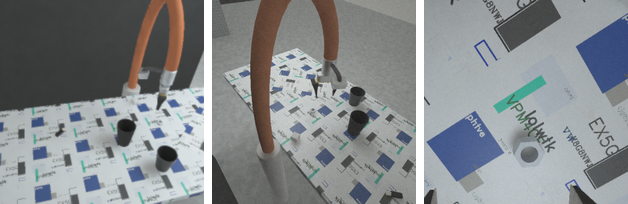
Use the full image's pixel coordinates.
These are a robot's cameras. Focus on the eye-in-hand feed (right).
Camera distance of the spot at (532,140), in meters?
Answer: Around 0.27 m.
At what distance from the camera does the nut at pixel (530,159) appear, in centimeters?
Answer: Around 28 cm.
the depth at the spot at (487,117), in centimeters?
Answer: Around 27 cm.
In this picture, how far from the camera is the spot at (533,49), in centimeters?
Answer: Around 26 cm.
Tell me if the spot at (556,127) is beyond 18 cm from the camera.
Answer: Yep.
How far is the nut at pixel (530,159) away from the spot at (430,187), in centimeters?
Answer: Around 11 cm.
